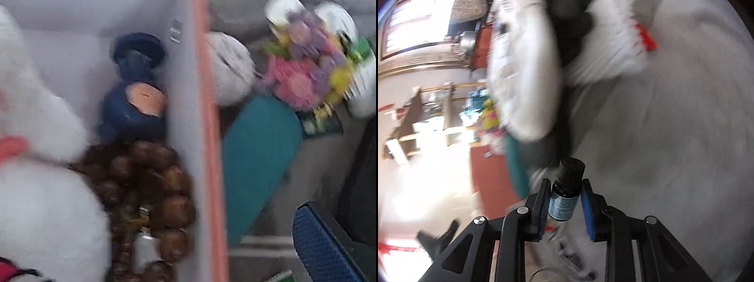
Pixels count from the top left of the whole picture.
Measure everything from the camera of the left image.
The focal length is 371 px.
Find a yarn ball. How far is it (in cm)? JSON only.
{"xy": [230, 67], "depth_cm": 32.4}
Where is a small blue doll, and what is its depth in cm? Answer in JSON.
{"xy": [133, 99], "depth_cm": 29.8}
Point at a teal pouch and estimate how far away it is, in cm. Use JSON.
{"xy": [253, 158], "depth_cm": 29.9}
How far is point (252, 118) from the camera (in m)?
0.32
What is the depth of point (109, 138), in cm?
29.0
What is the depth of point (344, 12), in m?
0.40
